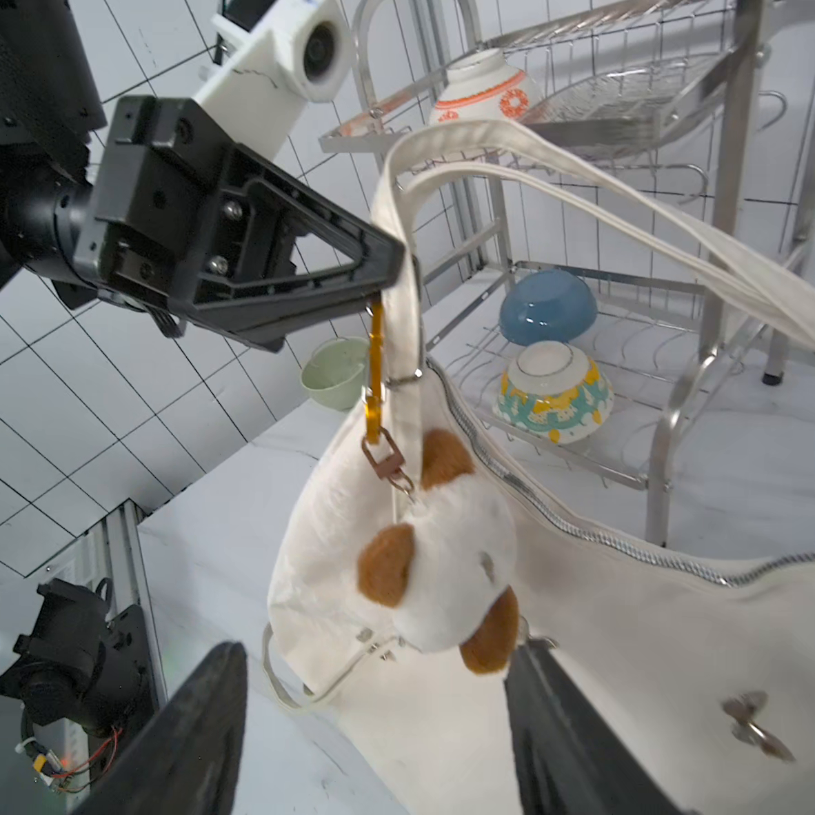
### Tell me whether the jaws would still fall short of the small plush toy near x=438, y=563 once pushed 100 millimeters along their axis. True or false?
False

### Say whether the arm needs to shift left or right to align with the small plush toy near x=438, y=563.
right

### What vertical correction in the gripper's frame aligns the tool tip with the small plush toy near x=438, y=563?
Down: 40 millimeters

